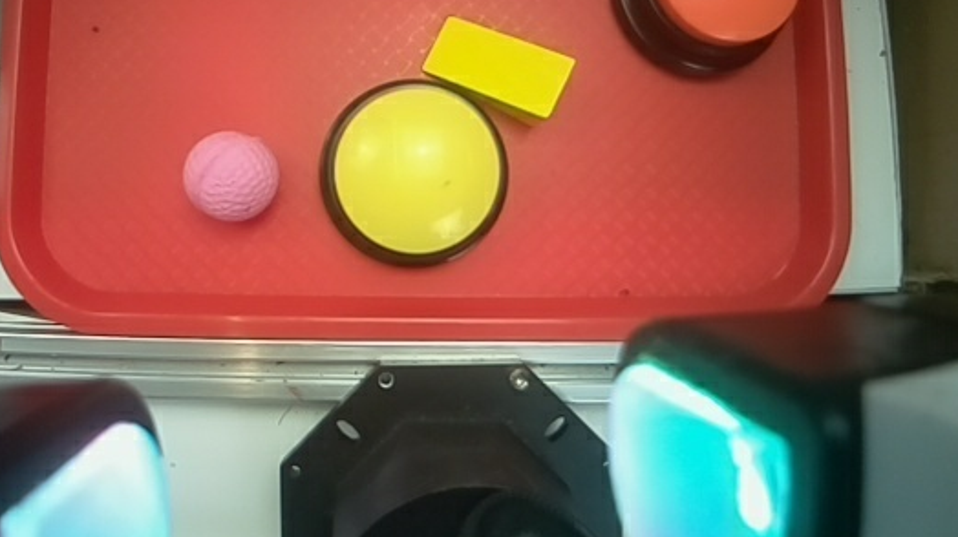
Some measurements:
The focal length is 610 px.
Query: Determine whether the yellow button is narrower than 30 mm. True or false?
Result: False
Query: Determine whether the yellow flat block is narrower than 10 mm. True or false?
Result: False
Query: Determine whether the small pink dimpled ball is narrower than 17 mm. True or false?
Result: False
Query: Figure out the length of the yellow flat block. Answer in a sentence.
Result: The length of the yellow flat block is about 65 mm.
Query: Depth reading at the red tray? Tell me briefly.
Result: The depth of the red tray is 294 mm.
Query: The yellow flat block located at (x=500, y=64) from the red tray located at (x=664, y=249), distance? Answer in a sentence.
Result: In the real scene, the yellow flat block and the red tray are separated by 122 mm, point to point.
